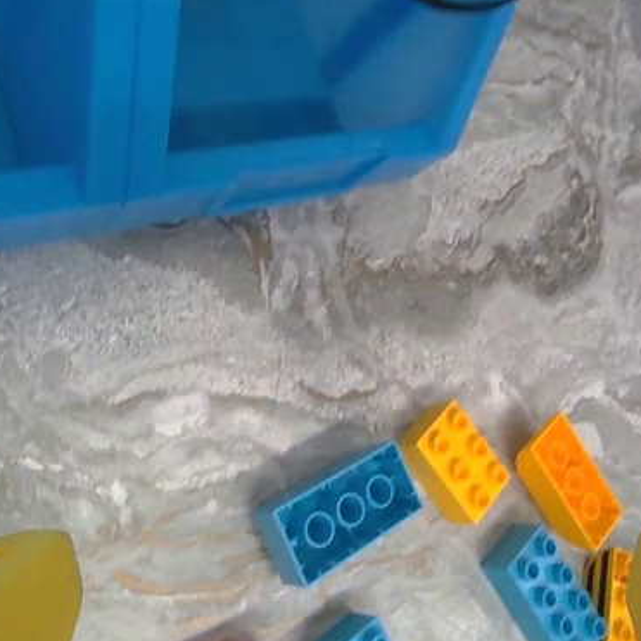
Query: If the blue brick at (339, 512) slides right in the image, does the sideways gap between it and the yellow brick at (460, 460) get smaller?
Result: yes
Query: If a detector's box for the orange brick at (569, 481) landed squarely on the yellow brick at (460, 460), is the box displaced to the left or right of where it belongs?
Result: left
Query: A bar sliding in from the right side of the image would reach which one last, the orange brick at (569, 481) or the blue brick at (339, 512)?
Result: the blue brick
